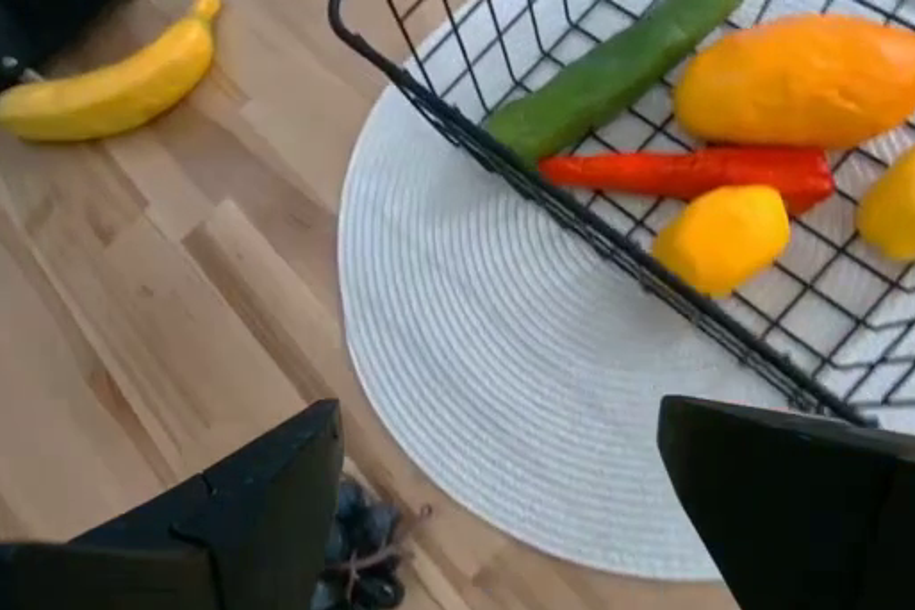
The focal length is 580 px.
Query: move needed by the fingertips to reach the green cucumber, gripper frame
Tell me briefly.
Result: The move is 81 mm to the right, 74 mm up and 245 mm forward.
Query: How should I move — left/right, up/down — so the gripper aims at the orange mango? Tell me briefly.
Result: Adjust 154 mm to the right and 68 mm up.
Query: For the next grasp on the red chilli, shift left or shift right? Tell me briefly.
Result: My answer: right.
